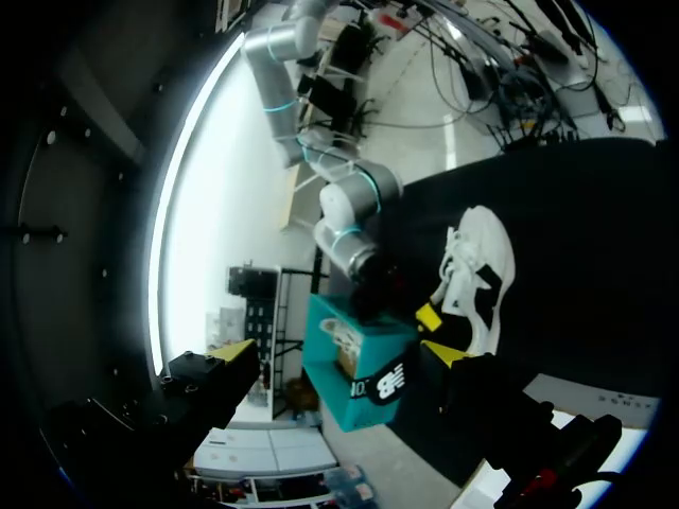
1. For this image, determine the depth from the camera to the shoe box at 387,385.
0.29 m
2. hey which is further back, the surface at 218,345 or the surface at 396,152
the surface at 218,345
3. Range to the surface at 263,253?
3.08 m
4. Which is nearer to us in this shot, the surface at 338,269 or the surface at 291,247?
the surface at 338,269
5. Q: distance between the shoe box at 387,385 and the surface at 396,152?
2.17 m
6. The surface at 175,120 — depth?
2.12 m
